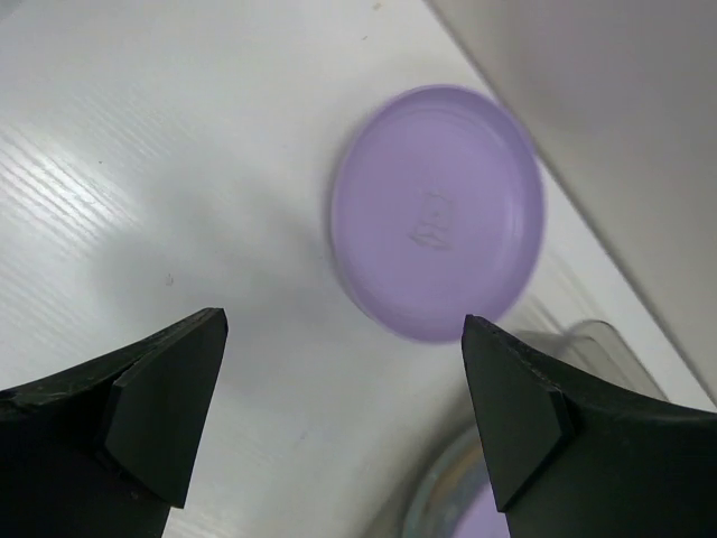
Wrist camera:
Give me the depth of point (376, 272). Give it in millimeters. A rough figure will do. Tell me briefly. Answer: From the lens, point (376, 272) is about 347 mm away.
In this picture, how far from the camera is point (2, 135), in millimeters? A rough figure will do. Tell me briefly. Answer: The depth of point (2, 135) is 241 mm.
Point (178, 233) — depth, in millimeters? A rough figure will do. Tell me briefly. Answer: The z-distance from the camera to point (178, 233) is 285 mm.
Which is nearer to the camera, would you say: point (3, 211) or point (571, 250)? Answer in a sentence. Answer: Looking at point (3, 211) and point (571, 250), the camera sits closer to point (3, 211).
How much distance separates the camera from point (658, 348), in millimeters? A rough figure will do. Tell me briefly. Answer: Point (658, 348) appears at a camera distance of 517 mm.
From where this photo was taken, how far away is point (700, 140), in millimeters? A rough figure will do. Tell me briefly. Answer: The depth of point (700, 140) is 287 mm.
